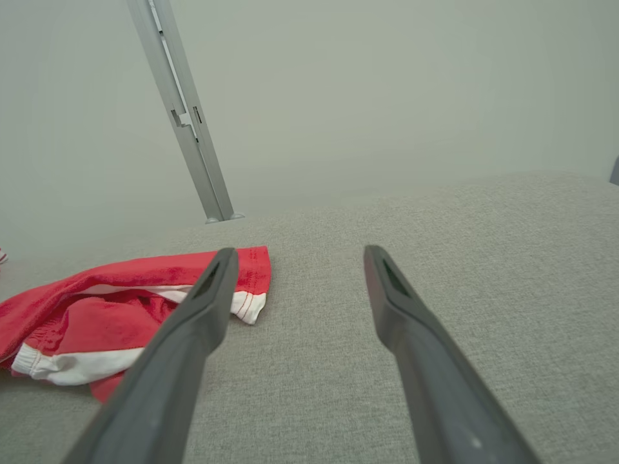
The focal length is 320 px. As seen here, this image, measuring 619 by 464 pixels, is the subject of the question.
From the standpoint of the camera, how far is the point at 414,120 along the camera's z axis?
70.3cm

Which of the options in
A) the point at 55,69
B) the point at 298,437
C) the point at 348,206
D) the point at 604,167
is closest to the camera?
the point at 298,437

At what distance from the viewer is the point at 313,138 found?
28.07 inches

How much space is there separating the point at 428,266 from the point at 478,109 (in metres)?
0.55

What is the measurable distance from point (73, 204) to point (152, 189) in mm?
219

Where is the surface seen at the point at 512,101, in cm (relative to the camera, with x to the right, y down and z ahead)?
(43.1, -27.7, 69.1)

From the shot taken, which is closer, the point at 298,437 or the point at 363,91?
the point at 298,437

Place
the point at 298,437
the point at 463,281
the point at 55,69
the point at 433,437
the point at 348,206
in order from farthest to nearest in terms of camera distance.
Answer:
the point at 55,69, the point at 348,206, the point at 463,281, the point at 298,437, the point at 433,437

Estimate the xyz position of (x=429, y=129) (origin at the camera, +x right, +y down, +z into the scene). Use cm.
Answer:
(26.3, -22.6, 71.3)

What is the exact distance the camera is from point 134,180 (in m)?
0.74

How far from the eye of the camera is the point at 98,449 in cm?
4.8

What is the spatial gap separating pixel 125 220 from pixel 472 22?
0.89 metres

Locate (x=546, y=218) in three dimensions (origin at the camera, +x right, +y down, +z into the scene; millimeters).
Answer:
(250, -15, 347)

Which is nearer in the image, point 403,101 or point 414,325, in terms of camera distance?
point 414,325

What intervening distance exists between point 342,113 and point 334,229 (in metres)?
0.40

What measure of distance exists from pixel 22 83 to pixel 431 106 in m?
0.88

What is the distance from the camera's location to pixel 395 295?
87 mm

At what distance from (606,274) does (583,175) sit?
0.26 metres

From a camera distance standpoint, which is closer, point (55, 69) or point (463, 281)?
point (463, 281)

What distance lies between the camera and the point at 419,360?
0.07m

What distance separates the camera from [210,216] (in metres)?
0.80

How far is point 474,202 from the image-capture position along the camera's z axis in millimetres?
398

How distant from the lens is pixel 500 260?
295mm
